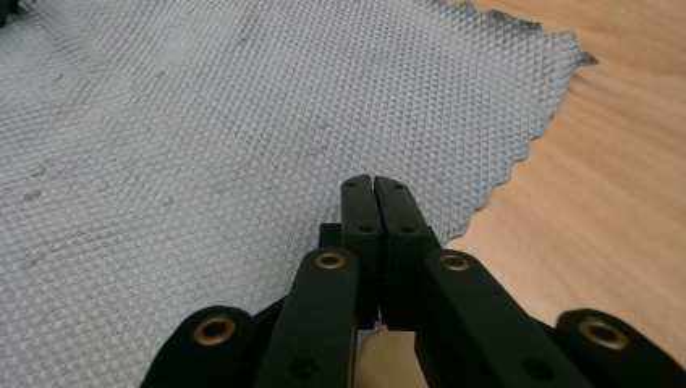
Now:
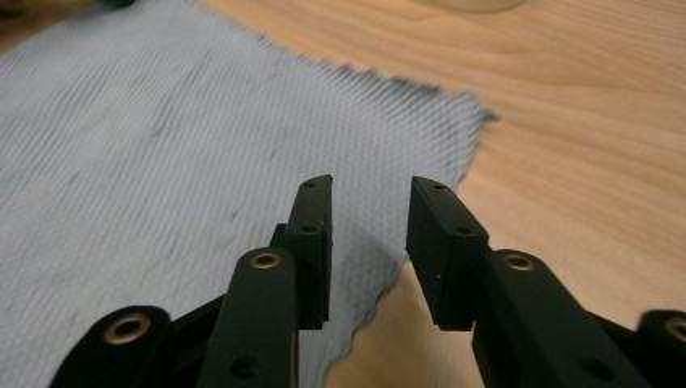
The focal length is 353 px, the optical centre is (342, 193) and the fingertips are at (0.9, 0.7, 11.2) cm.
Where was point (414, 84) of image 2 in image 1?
[512, 21]
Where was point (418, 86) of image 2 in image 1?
[515, 22]
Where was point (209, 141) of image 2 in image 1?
[296, 54]
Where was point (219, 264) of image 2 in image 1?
[311, 172]
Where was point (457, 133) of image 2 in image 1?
[552, 72]
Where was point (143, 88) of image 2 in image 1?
out of view
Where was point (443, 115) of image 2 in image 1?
[539, 53]
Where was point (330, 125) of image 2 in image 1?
[420, 53]
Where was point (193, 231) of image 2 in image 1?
[282, 138]
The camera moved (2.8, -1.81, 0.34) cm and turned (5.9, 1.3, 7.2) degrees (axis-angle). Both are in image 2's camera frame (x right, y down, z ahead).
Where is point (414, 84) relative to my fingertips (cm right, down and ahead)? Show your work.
In image 1: (512, 21)
Lens distortion: small
Corrected for the turn = (512, 21) rotated by (-5.9, -1.3, -7.2) degrees = (476, 47)
Shift in x = 476 − 414 = 62 px
Pixels from centre = 476 − 342 = 134 px
Depth = (focal length × move right − pixels from centre × move ahead) ÷ shift = (353 × 2.8 − 134 × 0.34) ÷ 62 = (988.4 − 45.56) ÷ 62 = 942.84 ÷ 62 = 15.2 cm
Right of the camera = (x − centre x) × depth ÷ focal length = (414 − 342) × 15.2 ÷ 353 = 3.1 cm
Down from the camera = (y − centre y) × depth ÷ focal length = (84 − 193) × 15.2 ÷ 353 = -4.7 cm
Offset = (right, down, depth) − fingertips = (3.1, -4.7, 15.2) − (0.9, 0.7, 11.2) = (2.2, -5.4, 4.0) cm
Between the fingers? no
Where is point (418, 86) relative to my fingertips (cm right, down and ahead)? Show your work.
In image 1: (515, 22)
Lens distortion: small
Corrected for the turn = (515, 22) rotated by (-5.9, -1.3, -7.2) degrees = (478, 48)
Shift in x = 478 − 418 = 60 px
Pixels from centre = 478 − 342 = 136 px
Depth = (focal length × move right − pixels from centre × move ahead) ÷ shift = (353 × 2.8 − 136 × 0.34) ÷ 60 = (988.4 − 46.24) ÷ 60 = 942.16 ÷ 60 = 15.7 cm
Right of the camera = (x − centre x) × depth ÷ focal length = (418 − 342) × 15.7 ÷ 353 = 3.4 cm
Down from the camera = (y − centre y) × depth ÷ focal length = (86 − 193) × 15.7 ÷ 353 = -4.8 cm
Offset = (right, down, depth) − fingertips = (3.4, -4.8, 15.7) − (0.9, 0.7, 11.2) = (2.5, -5.5, 4.5) cm
Between the fingers? no
